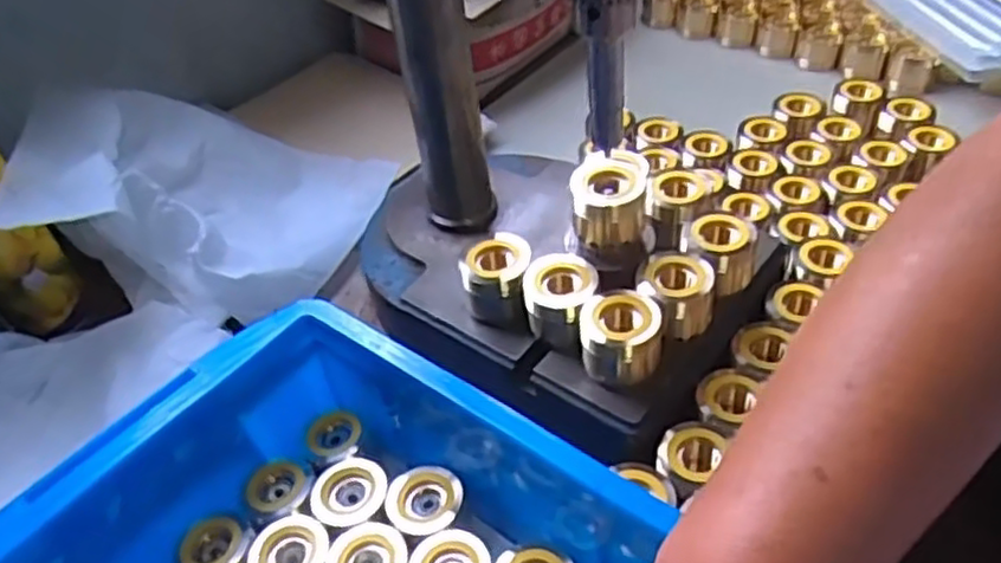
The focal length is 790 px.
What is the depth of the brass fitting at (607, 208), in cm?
44.2
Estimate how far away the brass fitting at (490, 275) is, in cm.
45.7
